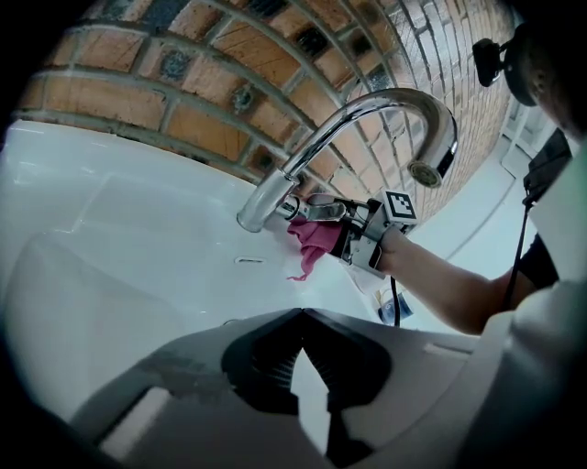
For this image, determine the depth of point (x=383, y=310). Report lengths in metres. 0.345 metres.
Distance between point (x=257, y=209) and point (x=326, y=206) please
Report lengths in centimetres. 10.6 centimetres.
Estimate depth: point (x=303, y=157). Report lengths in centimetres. 15.5 centimetres.
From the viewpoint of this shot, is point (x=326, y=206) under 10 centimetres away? No.
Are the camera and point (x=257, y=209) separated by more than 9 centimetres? Yes.
